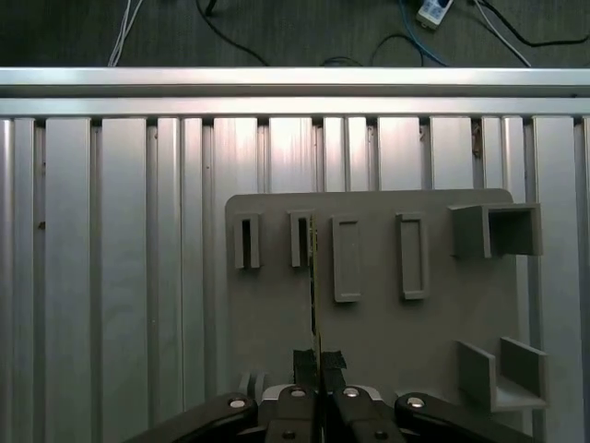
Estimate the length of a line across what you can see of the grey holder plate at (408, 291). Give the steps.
Actual size ~ 20.6 cm
Edge pixels: (229, 305), (516, 299)
Apparent size = sqrt((516 - 229)**2 + (305 - 299)**2) = 287 px
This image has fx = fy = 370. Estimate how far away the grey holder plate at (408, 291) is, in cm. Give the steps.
Depth = focal length * actual size / apparent size = 370 * 20.6 / 287 = 26.6 cm
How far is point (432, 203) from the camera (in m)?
0.262
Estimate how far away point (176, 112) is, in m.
0.263
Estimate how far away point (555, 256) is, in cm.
27.1
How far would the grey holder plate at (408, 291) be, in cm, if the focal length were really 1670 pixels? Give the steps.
Depth = focal length * actual size / apparent size = 1670 * 20.6 / 287 = 119.9 cm
